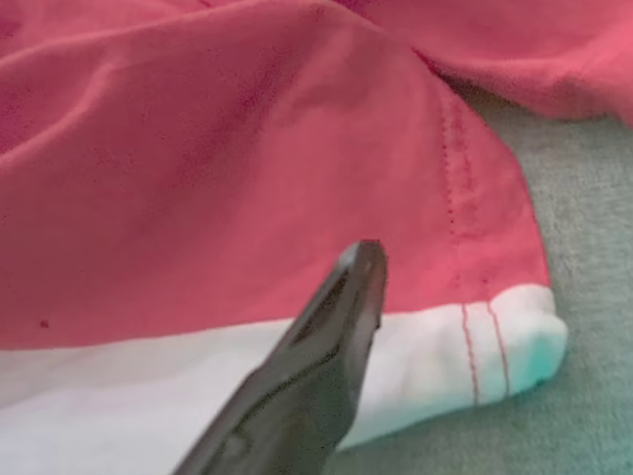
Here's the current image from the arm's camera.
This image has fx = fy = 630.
point x=470, y=29 camera range: 158 millimeters
point x=554, y=35 camera range: 152 millimeters
point x=544, y=73 camera range: 140 millimeters
point x=573, y=282 camera range: 117 millimeters
